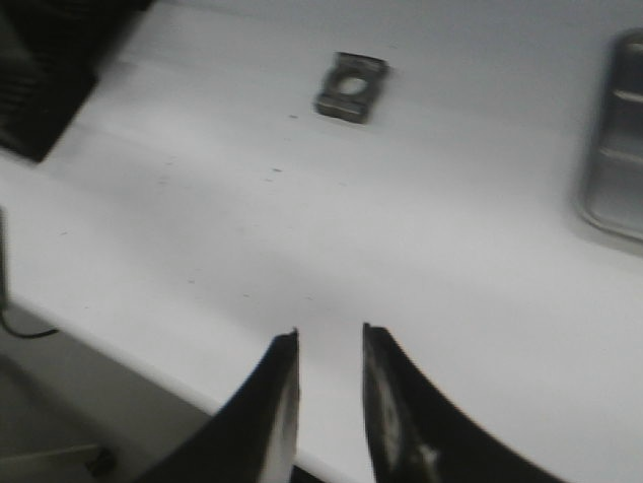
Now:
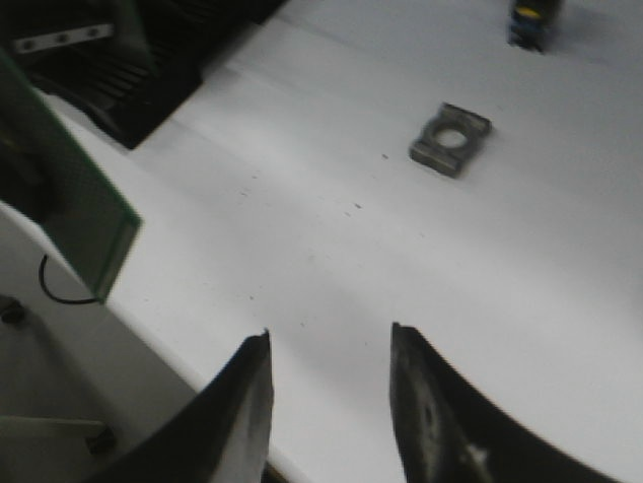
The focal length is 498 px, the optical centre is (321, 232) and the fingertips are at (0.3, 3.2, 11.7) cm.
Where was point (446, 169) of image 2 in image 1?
[352, 116]
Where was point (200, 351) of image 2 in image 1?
[153, 345]
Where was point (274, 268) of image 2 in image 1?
[208, 248]
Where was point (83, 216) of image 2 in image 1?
out of view
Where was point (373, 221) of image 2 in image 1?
[295, 182]
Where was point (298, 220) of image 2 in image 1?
[222, 197]
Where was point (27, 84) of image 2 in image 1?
out of view
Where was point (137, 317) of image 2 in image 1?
[81, 325]
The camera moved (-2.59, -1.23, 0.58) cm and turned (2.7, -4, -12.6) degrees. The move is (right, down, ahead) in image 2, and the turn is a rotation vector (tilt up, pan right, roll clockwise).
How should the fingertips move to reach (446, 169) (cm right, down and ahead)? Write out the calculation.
Same point in image 1: (352, 116)
Lens distortion: small
With the camera's turn undone = (352, 116) rotated by (-2.7, 4, 12.6) degrees = (408, 153)
Shift in x = 408 − 446 = -38 px
Pixels from centre = 408 − 321 = 87 px
Depth = (focal length × move right − pixels from centre × move ahead) / shift = (498 × (-2.59) − 87 × 0.58) / (-38) = (-1289.82 − 50.46) / (-38) = -1340.28 / (-38) = 35.3 cm
Right of the camera = (x − centre x) × depth / focal length = (446 − 321) × 35.3 / 498 = 8.9 cm
Down from the camera = (y − centre y) × depth / focal length = (169 − 232) × 35.3 / 498 = -4.5 cm
Offset = (right, down, depth) − fingertips = (8.9, -4.5, 35.3) − (0.3, 3.2, 11.7) = (8.6, -7.7, 23.6) cm
Between the fingers? no
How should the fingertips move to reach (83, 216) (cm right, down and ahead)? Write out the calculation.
Same point in image 1: out of view, so can't triangulate
Depth ≈ 15.5 cm
Right of the camera = (x − centre x) × depth / focal length = (83 − 321) × 15.5 / 498 = -7.4 cm
Down from the camera = (y − centre y) × depth / focal length = (216 − 232) × 15.5 / 498 = -0.5 cm
Offset = (right, down, depth) − fingertips = (-7.4, -0.5, 15.5) − (0.3, 3.2, 11.7) = (-7.7, -3.7, 3.8) cm
Between the fingers? no
